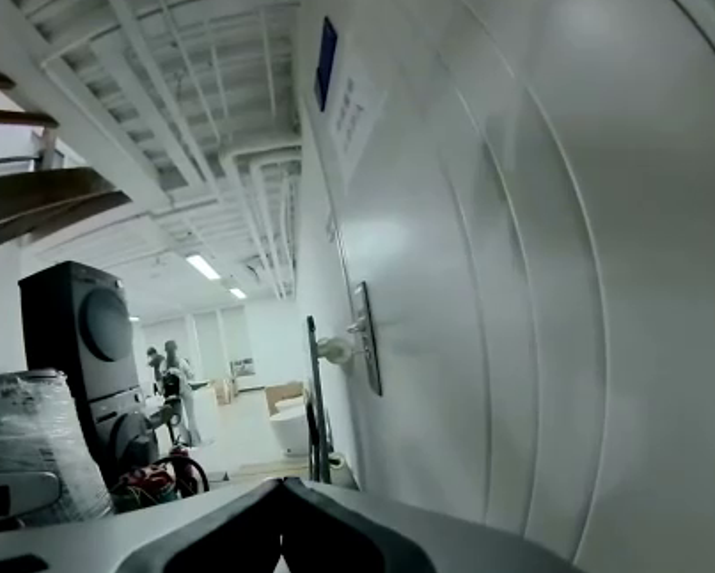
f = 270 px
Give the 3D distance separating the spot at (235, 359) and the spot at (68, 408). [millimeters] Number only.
5199
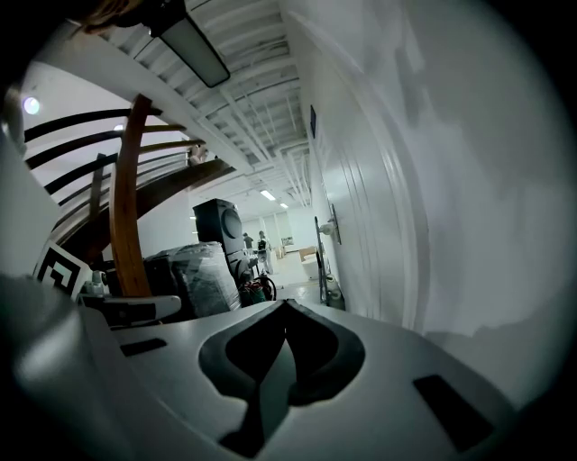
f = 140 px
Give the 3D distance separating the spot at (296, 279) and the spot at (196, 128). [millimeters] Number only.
3493
